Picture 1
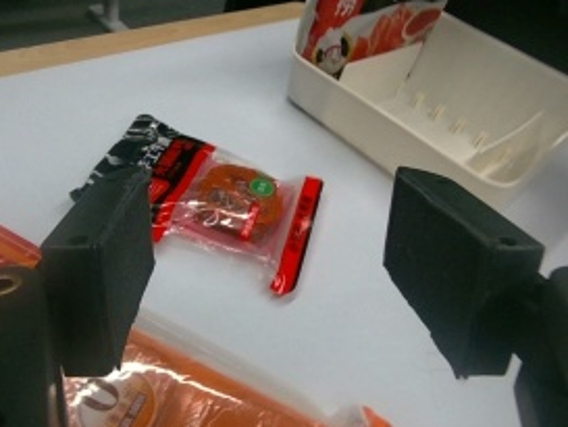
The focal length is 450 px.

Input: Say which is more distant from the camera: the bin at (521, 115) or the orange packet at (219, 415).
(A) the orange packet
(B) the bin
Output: B
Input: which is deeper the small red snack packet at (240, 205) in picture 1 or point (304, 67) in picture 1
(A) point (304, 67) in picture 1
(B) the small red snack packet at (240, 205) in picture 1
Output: A
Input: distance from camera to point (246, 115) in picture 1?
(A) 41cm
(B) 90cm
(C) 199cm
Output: A
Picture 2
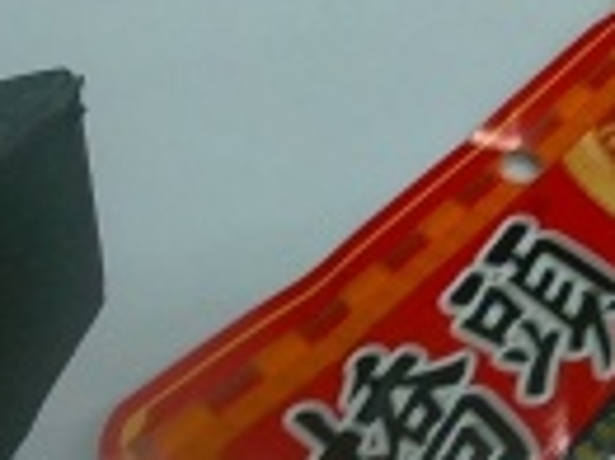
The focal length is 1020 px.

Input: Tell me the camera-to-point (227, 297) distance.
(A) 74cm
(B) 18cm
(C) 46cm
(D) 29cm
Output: B
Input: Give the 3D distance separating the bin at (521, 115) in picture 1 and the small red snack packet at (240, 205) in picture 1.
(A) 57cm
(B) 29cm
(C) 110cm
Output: B
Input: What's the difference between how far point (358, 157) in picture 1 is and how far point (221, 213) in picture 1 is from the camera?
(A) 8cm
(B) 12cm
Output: B
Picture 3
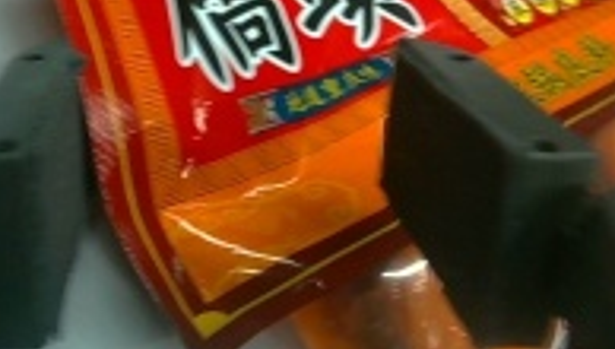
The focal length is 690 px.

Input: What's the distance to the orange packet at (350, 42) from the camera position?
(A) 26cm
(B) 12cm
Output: B
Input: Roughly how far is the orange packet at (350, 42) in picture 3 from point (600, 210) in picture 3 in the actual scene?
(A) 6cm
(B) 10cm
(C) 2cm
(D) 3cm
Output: A
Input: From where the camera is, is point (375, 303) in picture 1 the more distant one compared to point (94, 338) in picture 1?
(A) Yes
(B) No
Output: A
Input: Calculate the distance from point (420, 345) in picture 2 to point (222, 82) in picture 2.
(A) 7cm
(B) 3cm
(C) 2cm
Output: A
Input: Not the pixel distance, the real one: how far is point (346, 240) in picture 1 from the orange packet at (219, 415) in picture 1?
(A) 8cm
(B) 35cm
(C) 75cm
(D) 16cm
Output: D
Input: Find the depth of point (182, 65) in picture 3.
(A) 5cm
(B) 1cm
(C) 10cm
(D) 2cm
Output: C
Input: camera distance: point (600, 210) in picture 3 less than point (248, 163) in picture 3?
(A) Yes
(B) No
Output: A
